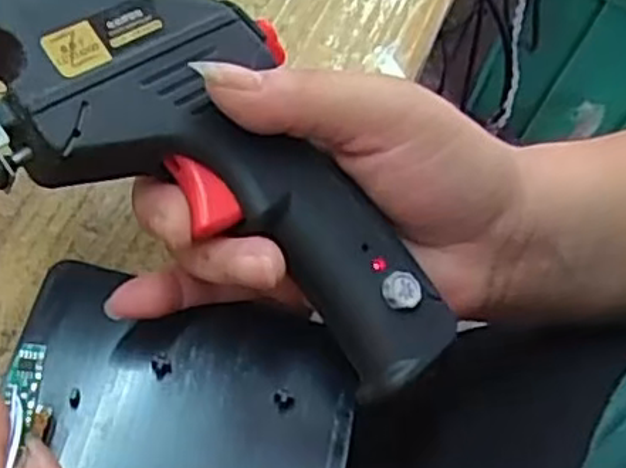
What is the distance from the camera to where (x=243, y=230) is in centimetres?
25.2

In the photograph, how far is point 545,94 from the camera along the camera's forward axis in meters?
1.315

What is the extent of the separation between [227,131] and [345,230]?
1.83 inches

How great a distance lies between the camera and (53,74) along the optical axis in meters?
0.226

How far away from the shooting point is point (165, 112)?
24.0 centimetres

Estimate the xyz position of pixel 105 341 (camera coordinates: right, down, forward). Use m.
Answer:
(-0.070, 0.036, 0.274)

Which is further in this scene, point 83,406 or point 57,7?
point 83,406

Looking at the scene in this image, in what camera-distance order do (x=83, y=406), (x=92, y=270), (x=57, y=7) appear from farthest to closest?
(x=92, y=270), (x=83, y=406), (x=57, y=7)

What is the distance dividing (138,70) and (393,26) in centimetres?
17.2

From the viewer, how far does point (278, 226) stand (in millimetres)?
250

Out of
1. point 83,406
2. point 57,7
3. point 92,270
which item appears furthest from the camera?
point 92,270

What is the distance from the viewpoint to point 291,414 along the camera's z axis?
0.272m

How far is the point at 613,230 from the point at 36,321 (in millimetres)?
195

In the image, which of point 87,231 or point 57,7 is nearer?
point 57,7

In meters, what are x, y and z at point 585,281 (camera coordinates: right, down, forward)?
(0.088, 0.016, 0.300)

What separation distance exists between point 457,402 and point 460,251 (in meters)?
0.068

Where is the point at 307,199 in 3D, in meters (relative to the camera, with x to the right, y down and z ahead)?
(-0.002, -0.010, 0.255)

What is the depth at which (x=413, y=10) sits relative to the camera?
0.391 m

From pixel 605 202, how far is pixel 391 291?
88 millimetres

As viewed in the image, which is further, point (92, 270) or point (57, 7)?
point (92, 270)

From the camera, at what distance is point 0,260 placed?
28.8 centimetres

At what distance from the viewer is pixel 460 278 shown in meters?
0.280

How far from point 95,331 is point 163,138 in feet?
0.255
